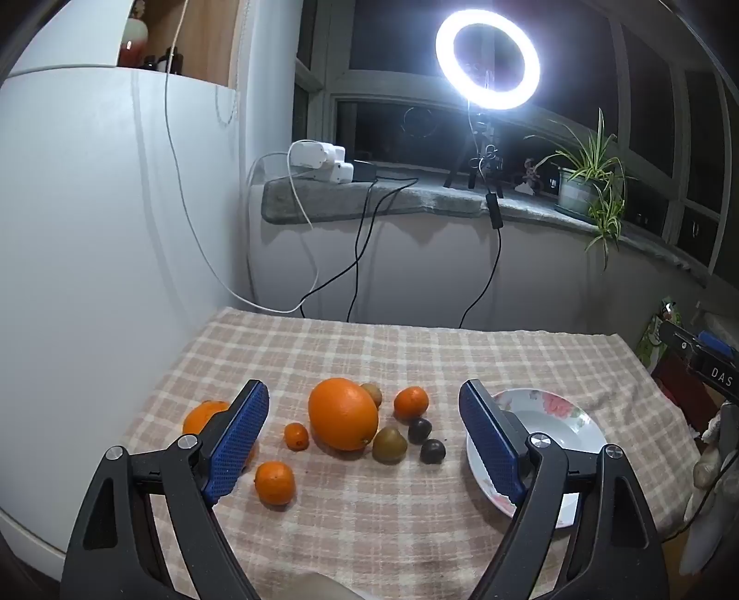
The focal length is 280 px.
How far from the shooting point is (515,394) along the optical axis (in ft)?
0.939

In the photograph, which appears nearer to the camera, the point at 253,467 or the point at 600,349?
the point at 253,467

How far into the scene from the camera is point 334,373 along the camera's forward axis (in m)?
0.352

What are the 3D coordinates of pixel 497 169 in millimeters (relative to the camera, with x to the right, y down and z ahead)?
(282, -292, 504)

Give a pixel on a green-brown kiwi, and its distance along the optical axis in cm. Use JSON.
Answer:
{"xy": [389, 444], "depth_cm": 24.2}

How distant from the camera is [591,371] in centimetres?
35.3

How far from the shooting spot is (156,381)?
294 mm

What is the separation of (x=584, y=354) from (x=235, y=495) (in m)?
0.553

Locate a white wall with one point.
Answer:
(93,230)

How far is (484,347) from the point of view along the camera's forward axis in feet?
1.344

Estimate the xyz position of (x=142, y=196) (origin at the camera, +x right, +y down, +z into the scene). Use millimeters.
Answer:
(-261, -131, 241)

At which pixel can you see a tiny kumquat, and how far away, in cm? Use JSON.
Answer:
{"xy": [295, 435], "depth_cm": 25.0}

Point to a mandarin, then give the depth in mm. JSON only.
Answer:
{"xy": [274, 483], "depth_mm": 188}

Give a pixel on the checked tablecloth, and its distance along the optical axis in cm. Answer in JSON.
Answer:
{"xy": [369, 507], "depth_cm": 20.3}

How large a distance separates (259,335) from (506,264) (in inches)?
19.55

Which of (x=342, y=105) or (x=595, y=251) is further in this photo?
(x=342, y=105)

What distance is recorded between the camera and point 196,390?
0.986 ft

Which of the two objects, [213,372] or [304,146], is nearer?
[213,372]

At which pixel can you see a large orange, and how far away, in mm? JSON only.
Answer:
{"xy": [343, 413], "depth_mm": 240}

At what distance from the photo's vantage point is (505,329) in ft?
2.049

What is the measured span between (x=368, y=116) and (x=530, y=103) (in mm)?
775

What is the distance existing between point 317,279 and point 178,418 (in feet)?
1.311

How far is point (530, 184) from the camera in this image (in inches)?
39.66
